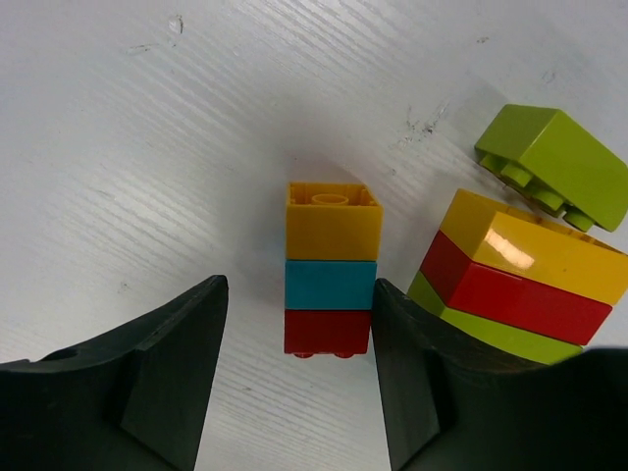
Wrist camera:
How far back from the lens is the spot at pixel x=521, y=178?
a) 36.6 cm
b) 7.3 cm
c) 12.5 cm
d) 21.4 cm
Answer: c
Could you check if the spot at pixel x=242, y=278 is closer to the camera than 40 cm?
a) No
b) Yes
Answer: b
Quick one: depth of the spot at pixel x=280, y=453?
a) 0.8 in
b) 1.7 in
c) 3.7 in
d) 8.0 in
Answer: d
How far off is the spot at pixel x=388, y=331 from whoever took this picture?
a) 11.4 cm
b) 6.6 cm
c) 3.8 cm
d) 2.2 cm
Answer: a
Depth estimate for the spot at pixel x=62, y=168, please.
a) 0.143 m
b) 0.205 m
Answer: a
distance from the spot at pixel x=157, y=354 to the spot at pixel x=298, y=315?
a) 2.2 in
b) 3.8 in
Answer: a
